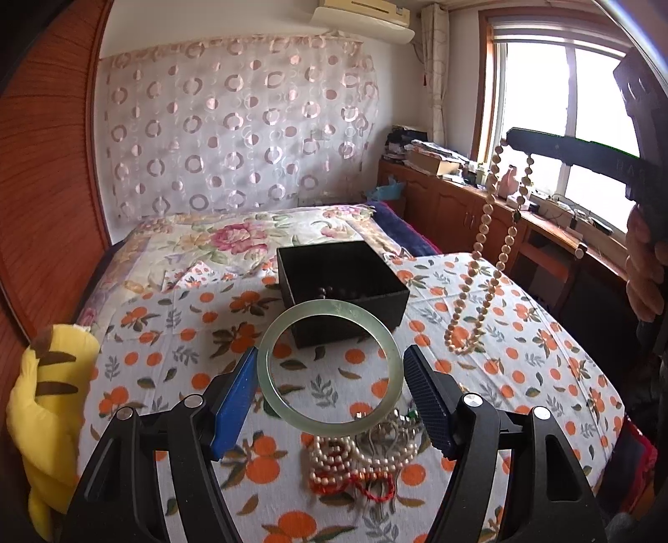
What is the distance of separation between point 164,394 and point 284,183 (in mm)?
2052

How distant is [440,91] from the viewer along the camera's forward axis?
1581 mm

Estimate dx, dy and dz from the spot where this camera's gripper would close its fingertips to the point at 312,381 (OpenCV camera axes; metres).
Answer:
(-0.020, 0.060, 0.107)

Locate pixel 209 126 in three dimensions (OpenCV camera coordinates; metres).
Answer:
(-0.934, -1.184, 1.501)

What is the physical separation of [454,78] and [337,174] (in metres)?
1.420

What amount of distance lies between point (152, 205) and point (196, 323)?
1.986 meters

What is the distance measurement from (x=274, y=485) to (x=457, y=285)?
1.263ft

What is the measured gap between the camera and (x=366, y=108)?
182.3cm

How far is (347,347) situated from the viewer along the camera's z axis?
0.905 feet

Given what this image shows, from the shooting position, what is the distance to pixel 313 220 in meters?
1.283

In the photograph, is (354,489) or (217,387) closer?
(217,387)

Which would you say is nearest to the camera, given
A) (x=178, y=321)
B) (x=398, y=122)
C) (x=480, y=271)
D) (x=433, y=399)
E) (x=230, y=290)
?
(x=433, y=399)

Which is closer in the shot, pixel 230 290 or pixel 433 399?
pixel 433 399

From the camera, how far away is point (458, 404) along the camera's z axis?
7.1 centimetres

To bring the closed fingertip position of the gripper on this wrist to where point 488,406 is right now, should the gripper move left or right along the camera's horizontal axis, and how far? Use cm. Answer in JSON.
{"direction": "right", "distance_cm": 5.1}

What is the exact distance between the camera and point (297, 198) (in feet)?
6.963

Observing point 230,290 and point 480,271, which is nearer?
point 230,290

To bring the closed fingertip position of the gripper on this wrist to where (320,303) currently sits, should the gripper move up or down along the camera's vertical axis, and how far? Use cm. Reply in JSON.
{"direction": "up", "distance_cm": 2.5}

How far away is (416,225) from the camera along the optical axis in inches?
74.82

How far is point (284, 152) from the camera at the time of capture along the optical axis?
185.5cm

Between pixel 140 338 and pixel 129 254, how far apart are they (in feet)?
2.853

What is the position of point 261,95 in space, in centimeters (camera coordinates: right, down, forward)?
(-54.7, -143.6, 150.6)

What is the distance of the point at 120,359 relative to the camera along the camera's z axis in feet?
0.711

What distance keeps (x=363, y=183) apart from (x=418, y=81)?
1219 mm

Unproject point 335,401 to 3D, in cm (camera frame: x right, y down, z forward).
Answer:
(0.1, 10.8, 22.0)

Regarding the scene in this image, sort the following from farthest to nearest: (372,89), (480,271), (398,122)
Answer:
1. (398,122)
2. (372,89)
3. (480,271)

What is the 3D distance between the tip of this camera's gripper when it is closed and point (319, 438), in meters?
0.107
